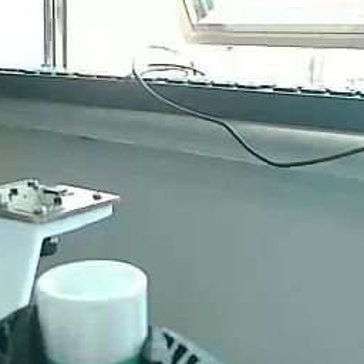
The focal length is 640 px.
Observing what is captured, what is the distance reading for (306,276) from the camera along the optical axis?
0.503m

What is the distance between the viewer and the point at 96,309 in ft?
0.361

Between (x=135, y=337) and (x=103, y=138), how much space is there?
506 mm

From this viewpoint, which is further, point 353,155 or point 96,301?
point 353,155

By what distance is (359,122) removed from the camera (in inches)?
18.26

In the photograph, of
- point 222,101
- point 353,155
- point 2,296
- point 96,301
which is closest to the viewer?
point 96,301

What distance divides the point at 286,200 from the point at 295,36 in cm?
68.2

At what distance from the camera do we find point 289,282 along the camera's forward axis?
512mm

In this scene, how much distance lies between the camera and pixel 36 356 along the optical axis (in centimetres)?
11.5

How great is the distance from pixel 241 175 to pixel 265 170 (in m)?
0.022

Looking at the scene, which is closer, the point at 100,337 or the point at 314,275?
the point at 100,337

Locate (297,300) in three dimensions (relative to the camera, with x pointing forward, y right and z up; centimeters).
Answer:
(51.0, 9.1, -9.3)

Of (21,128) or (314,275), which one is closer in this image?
(314,275)

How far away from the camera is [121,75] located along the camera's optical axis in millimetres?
597

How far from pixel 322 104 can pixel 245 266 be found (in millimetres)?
147

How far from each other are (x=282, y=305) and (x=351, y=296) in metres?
0.059

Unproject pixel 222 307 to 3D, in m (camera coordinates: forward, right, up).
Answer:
(0.553, 0.035, -0.109)

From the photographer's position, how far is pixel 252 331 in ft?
1.765

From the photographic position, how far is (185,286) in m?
0.574

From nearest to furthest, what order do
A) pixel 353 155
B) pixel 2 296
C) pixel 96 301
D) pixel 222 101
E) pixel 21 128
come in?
1. pixel 96 301
2. pixel 2 296
3. pixel 353 155
4. pixel 222 101
5. pixel 21 128

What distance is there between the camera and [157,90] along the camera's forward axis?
55.3 centimetres

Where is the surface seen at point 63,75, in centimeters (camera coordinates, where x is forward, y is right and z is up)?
(63.7, -11.8, 10.6)

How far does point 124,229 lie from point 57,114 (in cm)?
14.2
